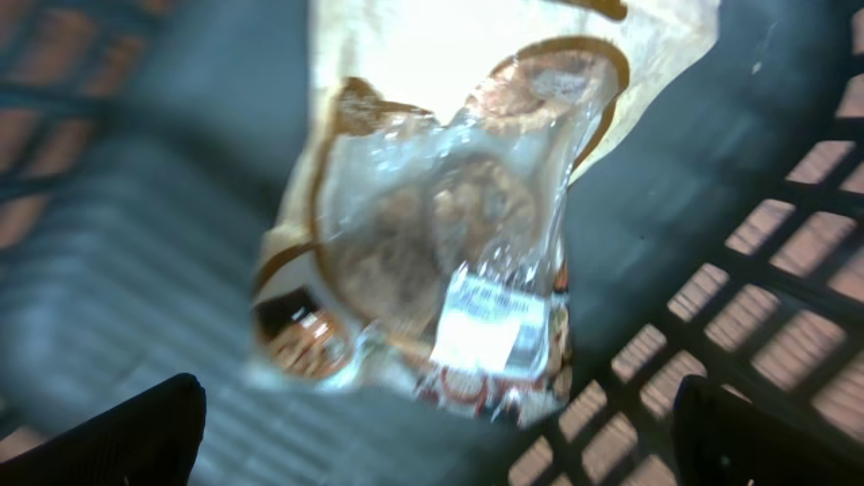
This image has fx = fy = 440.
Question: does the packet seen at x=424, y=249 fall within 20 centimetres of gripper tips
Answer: yes

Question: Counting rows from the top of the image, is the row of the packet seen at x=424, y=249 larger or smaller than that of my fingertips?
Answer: smaller

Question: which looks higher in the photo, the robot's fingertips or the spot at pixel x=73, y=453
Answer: the robot's fingertips

